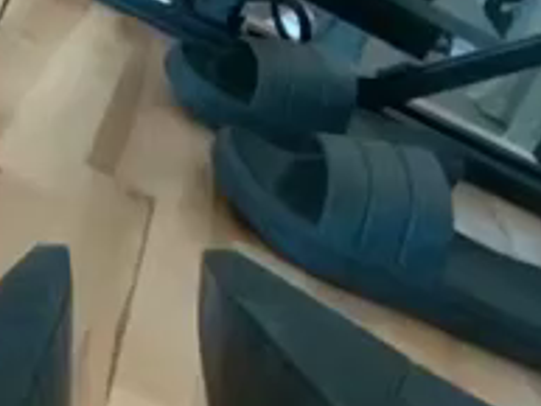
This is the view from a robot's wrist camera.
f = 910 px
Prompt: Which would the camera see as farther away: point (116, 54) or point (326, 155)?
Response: Point (116, 54).

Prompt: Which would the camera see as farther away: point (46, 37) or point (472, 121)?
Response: Point (472, 121).

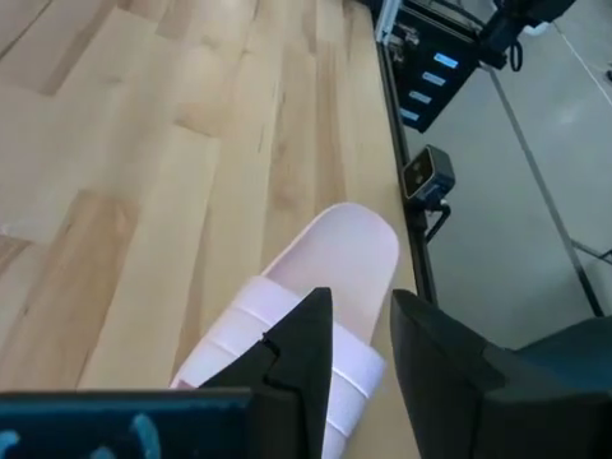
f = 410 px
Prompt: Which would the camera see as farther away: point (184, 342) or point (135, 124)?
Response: Point (135, 124).

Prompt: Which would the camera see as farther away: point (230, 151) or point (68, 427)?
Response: Point (230, 151).

